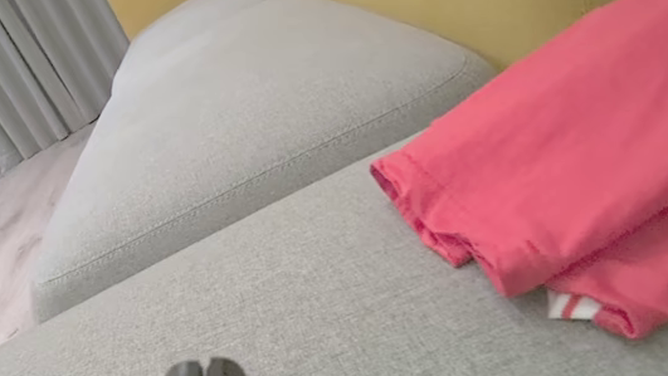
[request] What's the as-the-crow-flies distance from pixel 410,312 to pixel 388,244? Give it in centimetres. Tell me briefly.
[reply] My estimate is 6cm.
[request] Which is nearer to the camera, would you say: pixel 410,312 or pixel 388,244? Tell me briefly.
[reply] Closer: pixel 410,312
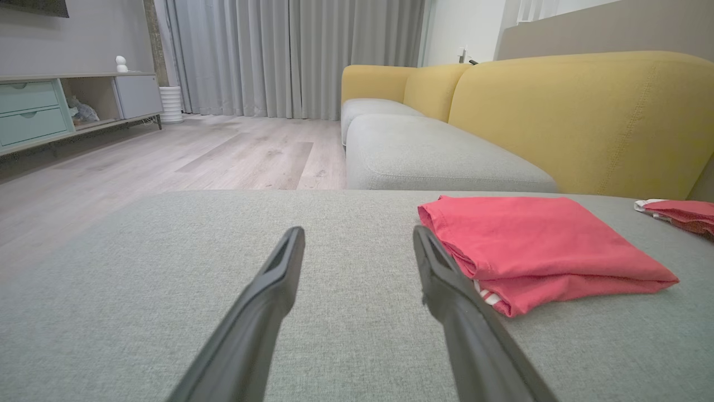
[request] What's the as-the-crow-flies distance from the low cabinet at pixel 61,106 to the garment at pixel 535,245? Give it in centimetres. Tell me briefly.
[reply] My estimate is 232cm.
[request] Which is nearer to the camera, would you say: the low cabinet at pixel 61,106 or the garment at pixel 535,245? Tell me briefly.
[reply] Closer: the garment
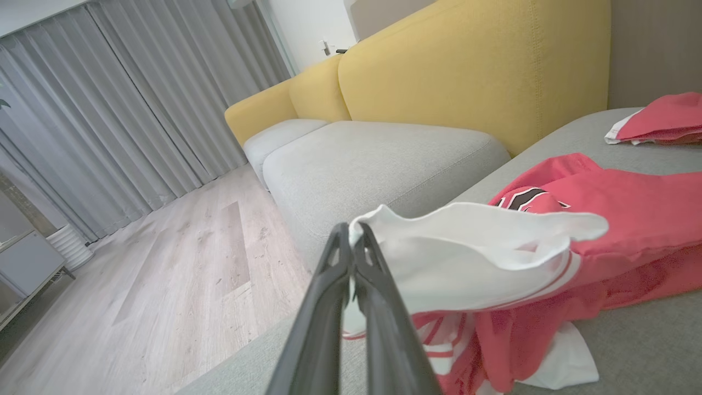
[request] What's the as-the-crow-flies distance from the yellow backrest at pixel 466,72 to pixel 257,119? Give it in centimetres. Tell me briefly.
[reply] My estimate is 222cm.
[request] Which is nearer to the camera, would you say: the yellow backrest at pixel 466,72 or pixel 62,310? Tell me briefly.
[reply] Closer: the yellow backrest at pixel 466,72
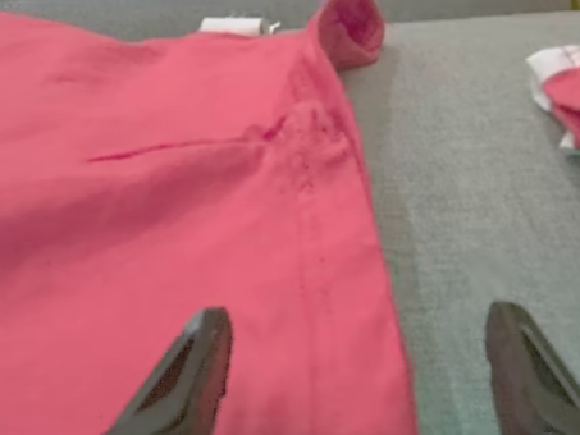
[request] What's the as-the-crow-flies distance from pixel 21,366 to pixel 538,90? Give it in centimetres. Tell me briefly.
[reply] My estimate is 17cm.
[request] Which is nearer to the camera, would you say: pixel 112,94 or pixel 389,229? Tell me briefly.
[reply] Closer: pixel 389,229
